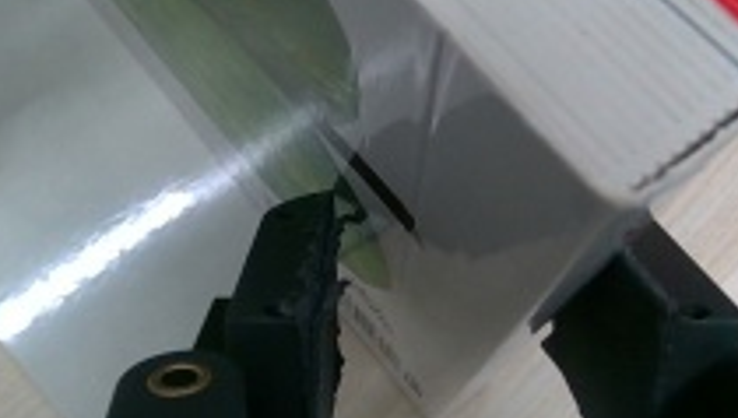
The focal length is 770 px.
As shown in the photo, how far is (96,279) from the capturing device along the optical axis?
0.17 meters

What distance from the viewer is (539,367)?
0.17 meters

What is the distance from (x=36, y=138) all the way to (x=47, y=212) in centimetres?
2.0

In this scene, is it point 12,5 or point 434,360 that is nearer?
point 434,360

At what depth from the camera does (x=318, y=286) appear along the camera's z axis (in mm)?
83

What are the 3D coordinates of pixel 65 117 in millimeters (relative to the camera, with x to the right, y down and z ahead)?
(-75, -23, 189)

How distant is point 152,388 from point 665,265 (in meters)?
0.05

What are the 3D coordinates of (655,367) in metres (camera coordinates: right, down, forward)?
(0.028, 0.016, 0.074)

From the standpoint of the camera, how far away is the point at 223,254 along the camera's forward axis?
17.7 cm

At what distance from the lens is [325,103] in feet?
0.30

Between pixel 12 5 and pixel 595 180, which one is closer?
pixel 595 180

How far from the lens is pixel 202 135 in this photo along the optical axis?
0.19 m

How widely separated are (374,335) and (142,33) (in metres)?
0.09

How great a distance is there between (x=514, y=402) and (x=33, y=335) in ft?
0.35

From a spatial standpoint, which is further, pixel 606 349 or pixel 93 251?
pixel 93 251

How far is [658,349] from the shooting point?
7.3cm

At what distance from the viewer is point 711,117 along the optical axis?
0.236ft

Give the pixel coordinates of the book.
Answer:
[518,8]
